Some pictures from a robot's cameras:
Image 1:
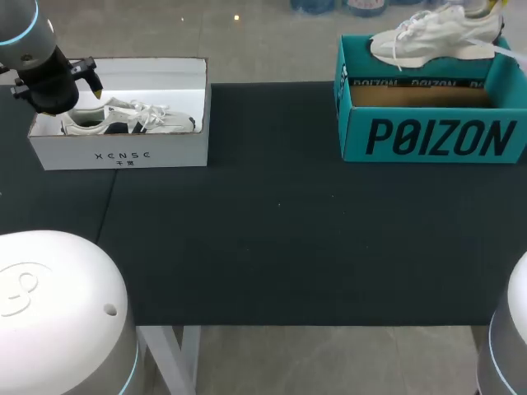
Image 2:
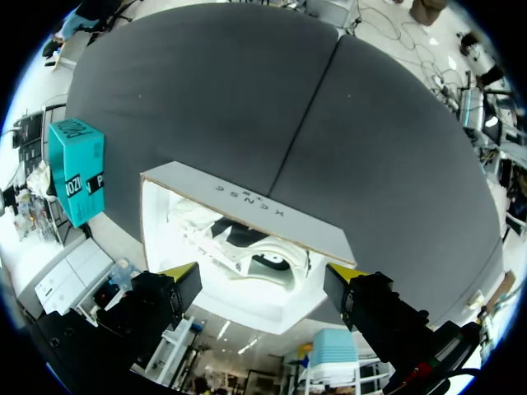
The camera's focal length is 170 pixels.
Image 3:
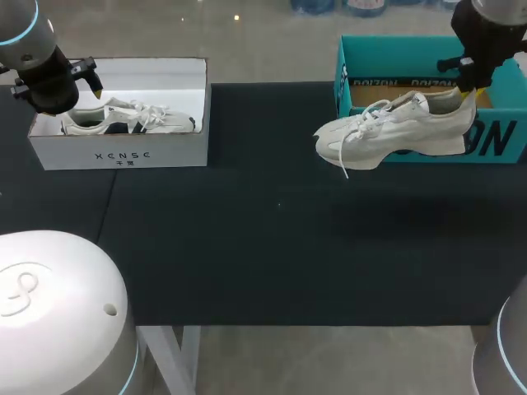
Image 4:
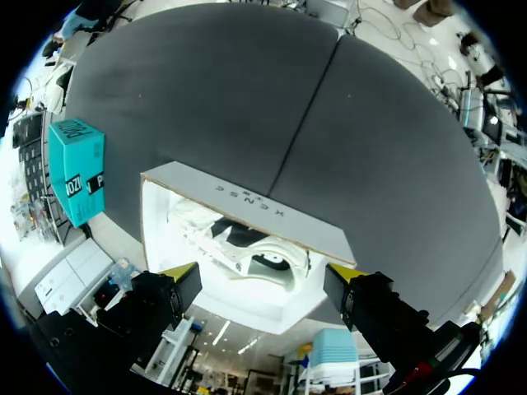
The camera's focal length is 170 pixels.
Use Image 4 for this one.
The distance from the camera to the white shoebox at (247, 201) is 0.28 metres.
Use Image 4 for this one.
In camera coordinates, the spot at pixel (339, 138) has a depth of 0.26 metres.
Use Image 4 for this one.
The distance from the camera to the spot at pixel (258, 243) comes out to 0.26 metres.
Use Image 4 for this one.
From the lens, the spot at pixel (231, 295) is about 0.42 metres away.
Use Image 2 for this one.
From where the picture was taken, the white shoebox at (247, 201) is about 0.28 metres away.
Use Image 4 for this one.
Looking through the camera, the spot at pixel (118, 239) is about 1.75 metres away.
